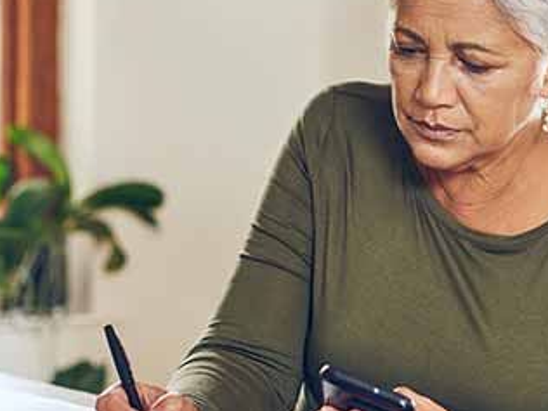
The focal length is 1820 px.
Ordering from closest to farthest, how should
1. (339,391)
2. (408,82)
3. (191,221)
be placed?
(339,391), (408,82), (191,221)

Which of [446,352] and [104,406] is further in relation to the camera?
[446,352]

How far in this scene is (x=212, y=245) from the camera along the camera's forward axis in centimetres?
410

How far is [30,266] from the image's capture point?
153 inches

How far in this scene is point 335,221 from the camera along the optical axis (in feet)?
7.09

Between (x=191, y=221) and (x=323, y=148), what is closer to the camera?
(x=323, y=148)

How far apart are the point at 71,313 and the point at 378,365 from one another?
1957mm

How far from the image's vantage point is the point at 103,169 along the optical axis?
3.94 m

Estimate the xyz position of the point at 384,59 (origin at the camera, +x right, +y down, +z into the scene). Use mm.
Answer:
(240, -319, 4013)

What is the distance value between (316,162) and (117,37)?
1.81 meters

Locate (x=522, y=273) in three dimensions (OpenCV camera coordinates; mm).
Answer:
(278, 76, 2064)

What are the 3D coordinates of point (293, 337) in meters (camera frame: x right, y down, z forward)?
(0.02, 0.15, 2.11)

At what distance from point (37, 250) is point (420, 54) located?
6.65 feet

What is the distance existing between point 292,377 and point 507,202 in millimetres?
320

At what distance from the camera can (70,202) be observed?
3.86m

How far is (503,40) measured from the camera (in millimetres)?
1954

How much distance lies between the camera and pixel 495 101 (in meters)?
1.98

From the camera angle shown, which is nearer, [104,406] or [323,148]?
[104,406]

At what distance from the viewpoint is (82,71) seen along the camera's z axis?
3.95 meters

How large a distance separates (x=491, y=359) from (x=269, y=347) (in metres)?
0.25

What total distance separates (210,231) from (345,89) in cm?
182

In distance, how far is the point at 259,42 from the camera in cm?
410

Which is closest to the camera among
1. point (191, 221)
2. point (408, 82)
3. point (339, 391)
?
point (339, 391)
